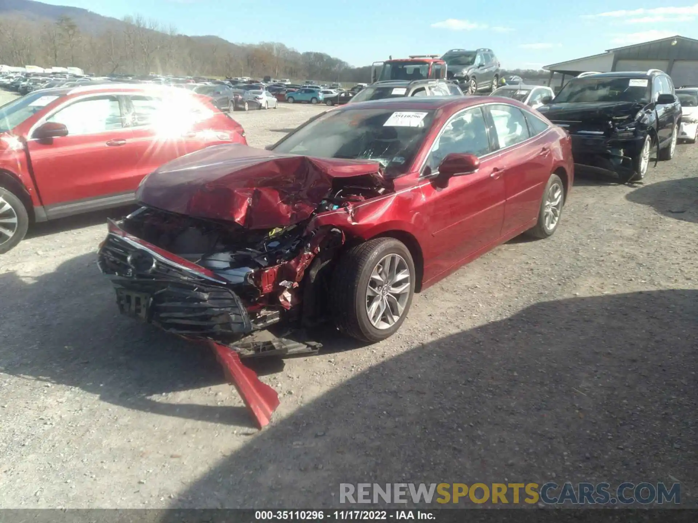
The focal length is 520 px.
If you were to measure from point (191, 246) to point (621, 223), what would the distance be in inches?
218

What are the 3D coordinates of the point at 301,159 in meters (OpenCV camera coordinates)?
(-0.33, -0.71, 3.59)

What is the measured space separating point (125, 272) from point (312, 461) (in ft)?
5.29

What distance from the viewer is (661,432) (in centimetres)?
282

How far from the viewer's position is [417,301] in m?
4.48

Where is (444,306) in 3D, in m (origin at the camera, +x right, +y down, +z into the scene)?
(0.81, 0.38, 4.39)

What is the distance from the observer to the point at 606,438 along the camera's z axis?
2.77 metres

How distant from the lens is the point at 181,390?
128 inches

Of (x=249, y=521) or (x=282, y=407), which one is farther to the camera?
(x=282, y=407)

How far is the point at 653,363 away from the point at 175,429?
3088mm

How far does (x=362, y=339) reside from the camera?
3602mm

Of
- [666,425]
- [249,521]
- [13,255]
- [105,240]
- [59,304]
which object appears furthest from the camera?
[13,255]

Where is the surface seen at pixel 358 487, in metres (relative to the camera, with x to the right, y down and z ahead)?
(0.04, 1.08, 2.47)

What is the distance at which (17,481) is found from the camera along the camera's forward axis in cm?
252

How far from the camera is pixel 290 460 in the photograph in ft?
8.67

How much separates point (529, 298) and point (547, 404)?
5.17 ft

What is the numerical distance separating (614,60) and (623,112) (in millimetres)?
35864

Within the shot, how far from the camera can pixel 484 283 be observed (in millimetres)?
4855

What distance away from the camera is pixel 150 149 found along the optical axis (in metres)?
6.70

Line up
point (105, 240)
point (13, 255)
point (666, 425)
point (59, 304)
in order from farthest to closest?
point (13, 255)
point (59, 304)
point (105, 240)
point (666, 425)

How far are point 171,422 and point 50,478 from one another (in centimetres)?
63

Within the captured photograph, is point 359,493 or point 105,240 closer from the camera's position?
point 359,493

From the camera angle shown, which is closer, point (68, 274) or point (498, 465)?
point (498, 465)
